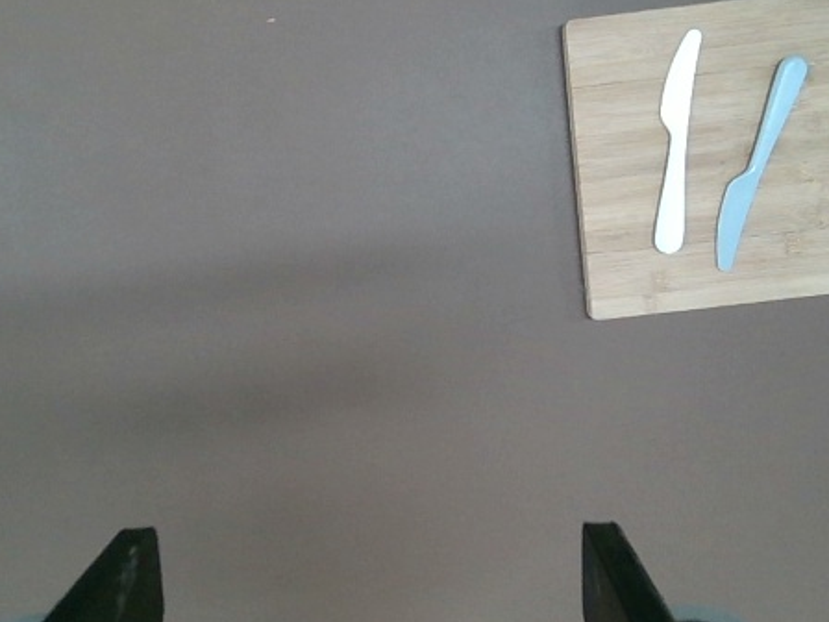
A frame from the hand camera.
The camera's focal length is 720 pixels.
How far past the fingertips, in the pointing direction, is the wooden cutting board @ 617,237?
413 millimetres

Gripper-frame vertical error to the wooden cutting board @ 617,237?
up by 43 millimetres

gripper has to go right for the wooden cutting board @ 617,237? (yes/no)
yes

